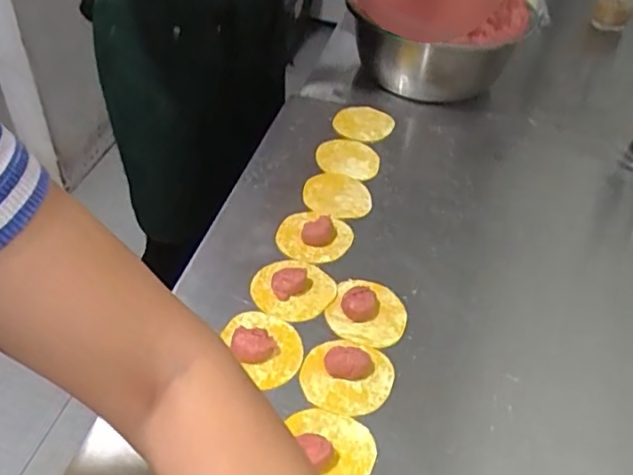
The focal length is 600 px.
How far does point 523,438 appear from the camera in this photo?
54.4cm

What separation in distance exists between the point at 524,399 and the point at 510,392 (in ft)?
0.052

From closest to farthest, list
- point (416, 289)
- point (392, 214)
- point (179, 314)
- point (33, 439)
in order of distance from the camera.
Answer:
1. point (179, 314)
2. point (33, 439)
3. point (416, 289)
4. point (392, 214)

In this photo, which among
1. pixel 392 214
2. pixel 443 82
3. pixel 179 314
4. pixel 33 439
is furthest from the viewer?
pixel 443 82

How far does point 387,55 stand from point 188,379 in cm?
75.8

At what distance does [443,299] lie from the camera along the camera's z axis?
64.7cm

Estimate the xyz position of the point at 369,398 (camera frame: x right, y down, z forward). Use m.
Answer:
(0.048, 0.148, 0.549)

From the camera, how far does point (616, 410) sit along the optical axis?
587mm

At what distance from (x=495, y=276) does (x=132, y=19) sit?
2.240 feet

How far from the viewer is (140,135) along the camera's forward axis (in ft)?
3.413

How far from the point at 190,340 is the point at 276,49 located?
0.770m

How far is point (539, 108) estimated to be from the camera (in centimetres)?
112.1

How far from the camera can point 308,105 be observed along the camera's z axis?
939 millimetres

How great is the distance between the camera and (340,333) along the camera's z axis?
1.976ft

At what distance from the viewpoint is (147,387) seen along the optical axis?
0.278 metres

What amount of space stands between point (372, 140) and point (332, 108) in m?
0.113

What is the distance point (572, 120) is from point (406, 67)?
34.4 centimetres

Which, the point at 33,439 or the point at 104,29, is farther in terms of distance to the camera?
the point at 104,29

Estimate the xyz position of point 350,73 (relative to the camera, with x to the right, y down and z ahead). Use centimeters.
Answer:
(5.9, -28.2, 103.2)

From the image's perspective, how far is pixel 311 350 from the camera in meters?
0.584

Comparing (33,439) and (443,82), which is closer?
(33,439)

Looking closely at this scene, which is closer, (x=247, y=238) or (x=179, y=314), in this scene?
(x=179, y=314)

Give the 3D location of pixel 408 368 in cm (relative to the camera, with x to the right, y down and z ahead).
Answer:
(9.0, 12.8, 58.4)
